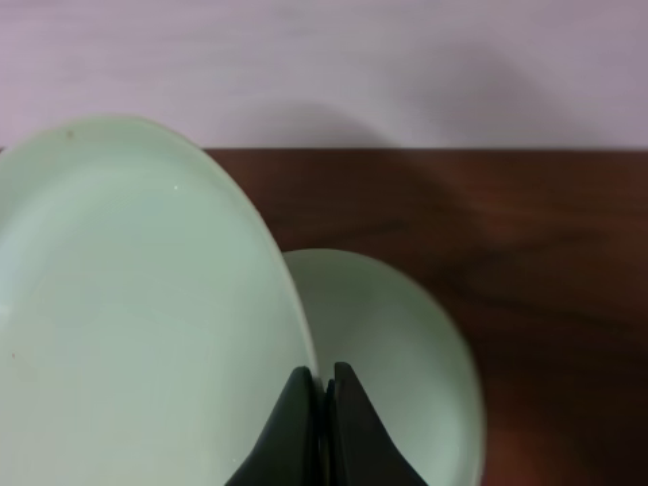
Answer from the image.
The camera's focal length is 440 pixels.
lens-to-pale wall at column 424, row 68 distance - 27.8 cm
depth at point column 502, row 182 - 31.7 cm
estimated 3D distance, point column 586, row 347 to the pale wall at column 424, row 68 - 19.3 cm
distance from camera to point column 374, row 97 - 30.6 cm
